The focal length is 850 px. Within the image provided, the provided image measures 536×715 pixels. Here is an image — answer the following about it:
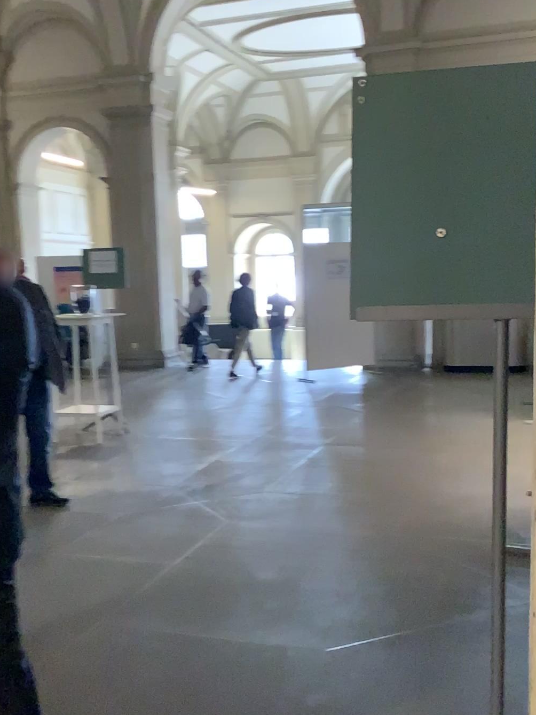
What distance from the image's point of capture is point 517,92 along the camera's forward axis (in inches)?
53.9

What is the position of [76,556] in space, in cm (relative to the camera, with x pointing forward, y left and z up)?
(450, 102, -107)

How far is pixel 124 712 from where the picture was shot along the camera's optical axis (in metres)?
2.88

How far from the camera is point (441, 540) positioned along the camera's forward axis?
463 cm

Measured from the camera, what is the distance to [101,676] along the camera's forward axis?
3138 mm

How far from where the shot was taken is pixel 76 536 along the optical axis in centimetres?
484

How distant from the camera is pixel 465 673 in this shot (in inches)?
124

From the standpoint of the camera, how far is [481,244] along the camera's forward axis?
1401 millimetres

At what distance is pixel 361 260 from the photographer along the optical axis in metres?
1.43

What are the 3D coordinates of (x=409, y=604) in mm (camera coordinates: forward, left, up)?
(3782, -630, -1102)

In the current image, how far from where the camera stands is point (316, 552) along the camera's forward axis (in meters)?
4.54

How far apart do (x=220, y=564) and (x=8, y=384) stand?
2.69m

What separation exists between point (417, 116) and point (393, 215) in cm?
17

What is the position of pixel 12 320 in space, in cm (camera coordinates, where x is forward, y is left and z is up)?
(193, 58, 8)
